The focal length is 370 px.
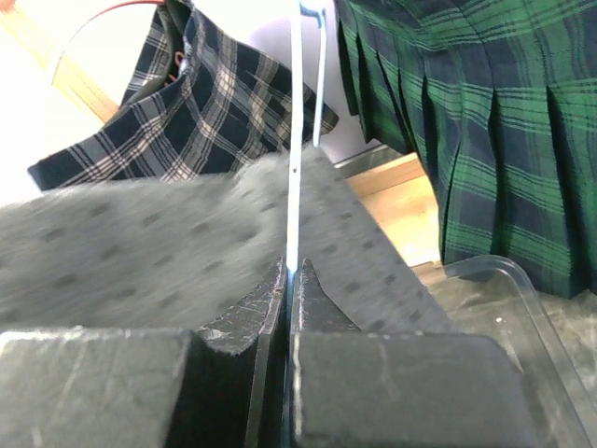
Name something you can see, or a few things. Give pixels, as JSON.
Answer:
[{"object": "thin light-blue wire hanger", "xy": [296, 140]}, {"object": "grey dotted skirt", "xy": [141, 253]}]

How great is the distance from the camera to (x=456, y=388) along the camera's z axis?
31 mm

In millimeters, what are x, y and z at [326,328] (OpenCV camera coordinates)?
(4, 23, 80)

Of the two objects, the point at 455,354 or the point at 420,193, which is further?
the point at 420,193

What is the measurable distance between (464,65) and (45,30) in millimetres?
485

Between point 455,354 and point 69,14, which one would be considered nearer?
point 455,354

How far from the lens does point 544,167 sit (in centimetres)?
32.2

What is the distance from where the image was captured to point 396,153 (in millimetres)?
766

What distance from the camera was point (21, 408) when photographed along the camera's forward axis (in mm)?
30

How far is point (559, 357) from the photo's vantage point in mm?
413

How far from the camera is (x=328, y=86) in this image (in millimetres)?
732

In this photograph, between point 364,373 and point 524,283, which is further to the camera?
point 524,283

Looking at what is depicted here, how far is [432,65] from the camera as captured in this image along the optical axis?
398mm

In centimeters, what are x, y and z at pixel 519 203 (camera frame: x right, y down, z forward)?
(22.6, -1.9, 38.5)

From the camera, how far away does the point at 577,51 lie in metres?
0.247

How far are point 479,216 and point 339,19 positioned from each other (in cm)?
37.3

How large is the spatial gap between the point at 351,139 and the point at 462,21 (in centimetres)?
52.6
